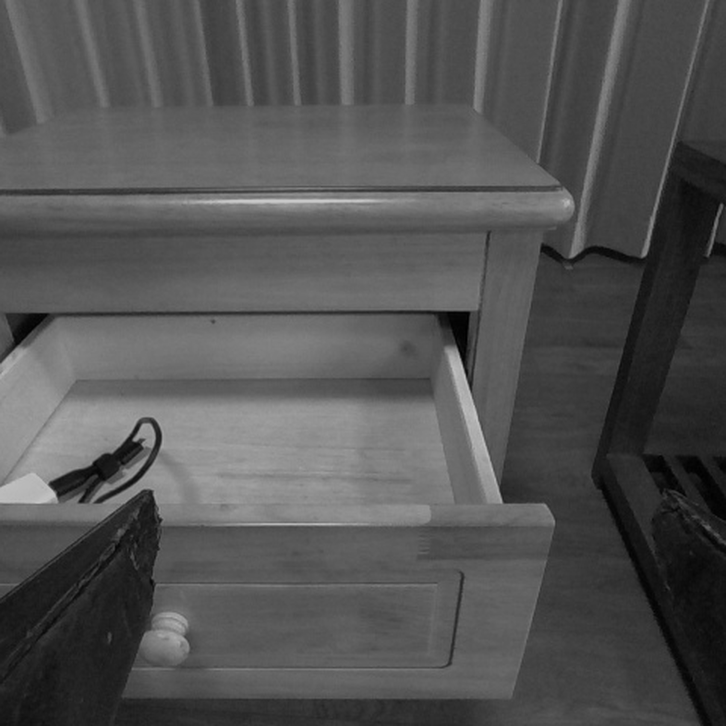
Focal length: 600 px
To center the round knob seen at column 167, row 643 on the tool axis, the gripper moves 9.4 cm to the left and 18.7 cm down.
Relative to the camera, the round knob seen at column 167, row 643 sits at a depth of 28.6 cm.
